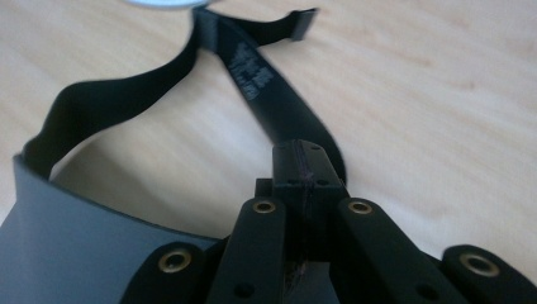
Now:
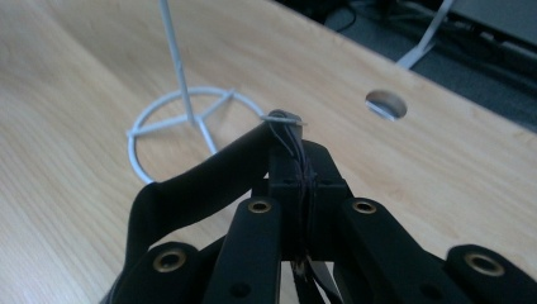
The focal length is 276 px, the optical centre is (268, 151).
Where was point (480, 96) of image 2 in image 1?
out of view
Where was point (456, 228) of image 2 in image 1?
[466, 21]
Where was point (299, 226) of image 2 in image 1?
on the gripper
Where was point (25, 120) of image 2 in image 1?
out of view
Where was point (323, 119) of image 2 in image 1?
out of view
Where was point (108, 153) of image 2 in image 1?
out of view
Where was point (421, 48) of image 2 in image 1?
out of view
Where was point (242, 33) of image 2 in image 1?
out of view
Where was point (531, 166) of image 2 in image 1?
out of view
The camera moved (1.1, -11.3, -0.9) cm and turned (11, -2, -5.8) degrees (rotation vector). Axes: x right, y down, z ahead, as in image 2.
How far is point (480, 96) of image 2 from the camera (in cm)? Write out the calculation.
Match in image 1: out of view, so can't triangulate
Depth ~ 132.5 cm
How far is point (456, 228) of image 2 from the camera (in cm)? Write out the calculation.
Match in image 1: (466, 21)
Lens distortion: small
With the camera's turn undone = (466, 21) rotated by (-11, 2, 5.8) degrees = (477, 98)
Disparity in y = 98 - 228 = -130 px
Pixels from centre = 98 - 151 = -53 px
Depth = (focal length * move down - pixels from centre * move ahead) / disparity = (276 * (-11.3) - (-53) * (-0.9)) / (-130) = (-3118.8 - 47.7) / (-130) = -3166.5 / (-130) = 24.4 cm
